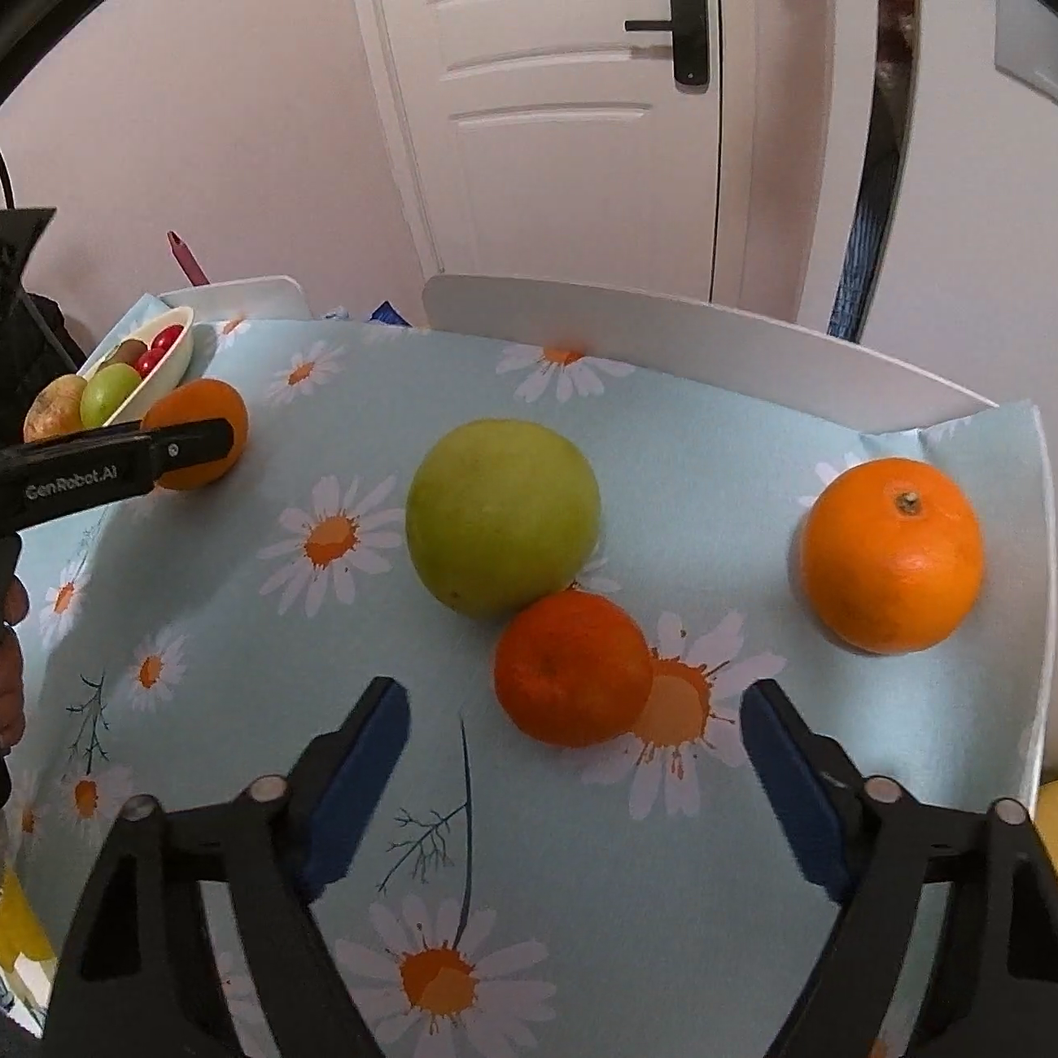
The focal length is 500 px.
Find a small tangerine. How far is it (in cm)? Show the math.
Location: (572, 668)
Opposite edges: (502, 706), (643, 636)
Span in pixels = √((643 − 502)² + (706 − 636)²) = 157 px
True span ≈ 3.7 cm
Depth = focal length × true span / span in pixels = 500 × 3.7 / 157 = 11.8 cm
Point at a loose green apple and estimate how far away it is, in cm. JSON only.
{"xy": [503, 515], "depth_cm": 11.5}
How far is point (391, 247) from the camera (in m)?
1.08
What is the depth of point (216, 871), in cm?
5.1
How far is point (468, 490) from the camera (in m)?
0.12
